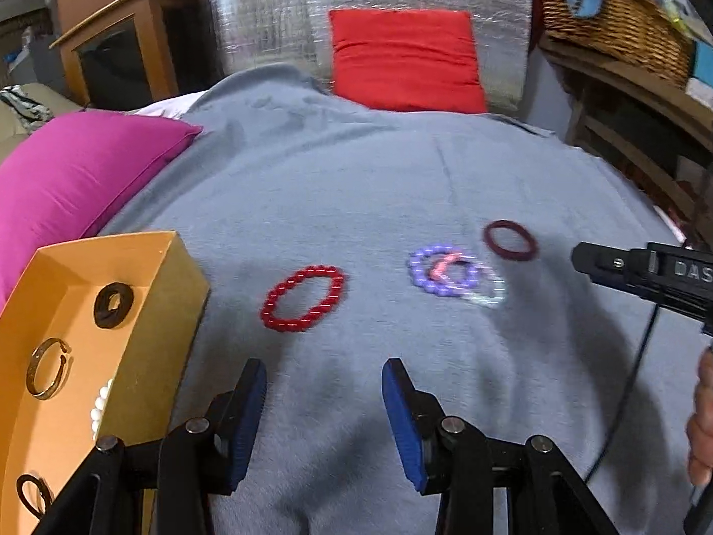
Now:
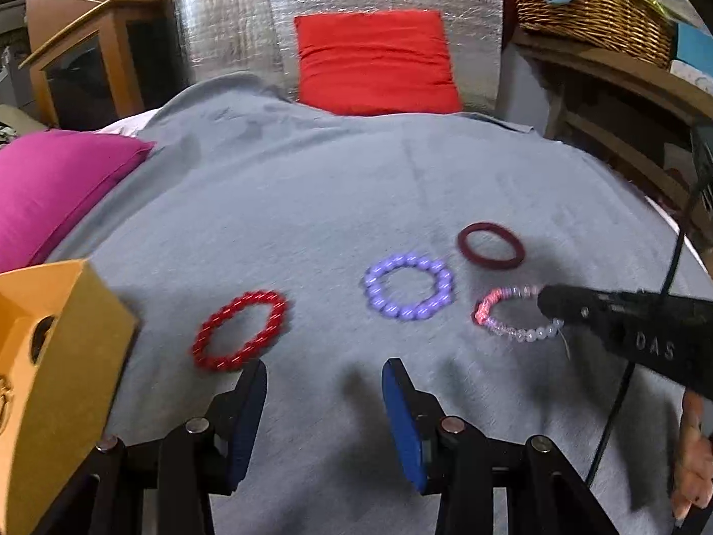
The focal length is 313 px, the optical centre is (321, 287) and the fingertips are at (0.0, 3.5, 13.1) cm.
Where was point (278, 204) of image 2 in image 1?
[326, 192]
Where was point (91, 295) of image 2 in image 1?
[179, 260]
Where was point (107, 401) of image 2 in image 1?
[184, 357]
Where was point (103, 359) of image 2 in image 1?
[184, 318]
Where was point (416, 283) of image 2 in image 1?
[451, 267]
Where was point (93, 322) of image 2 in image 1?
[179, 284]
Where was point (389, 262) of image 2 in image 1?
[429, 249]
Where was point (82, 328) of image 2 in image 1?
[171, 289]
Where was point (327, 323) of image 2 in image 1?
[377, 296]
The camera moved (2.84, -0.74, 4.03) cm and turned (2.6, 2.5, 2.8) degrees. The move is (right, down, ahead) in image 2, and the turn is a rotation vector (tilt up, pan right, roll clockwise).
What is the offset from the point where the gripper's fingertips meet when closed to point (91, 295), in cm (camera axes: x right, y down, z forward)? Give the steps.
Same point in image 1: (179, 260)
Lens distortion: too large to triangulate
Depth by eye ~ 14.2 cm
Right of the camera ~ -13.1 cm
Down from the camera ~ 0.4 cm
From the fingertips = (right, down, depth) - fingertips = (-13.1, 0.4, 14.2) - (0.0, 3.5, 13.1) = (-13.1, -3.1, 1.1) cm
Between the fingers? no
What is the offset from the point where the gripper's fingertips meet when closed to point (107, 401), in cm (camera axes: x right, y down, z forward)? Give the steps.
Same point in image 1: (184, 357)
Lens distortion: too large to triangulate
Depth by eye ~ 14.5 cm
Right of the camera ~ -12.7 cm
Down from the camera ~ 6.8 cm
From the fingertips = (right, down, depth) - fingertips = (-12.7, 6.8, 14.5) - (0.0, 3.5, 13.1) = (-12.7, 3.3, 1.4) cm
Between the fingers? no
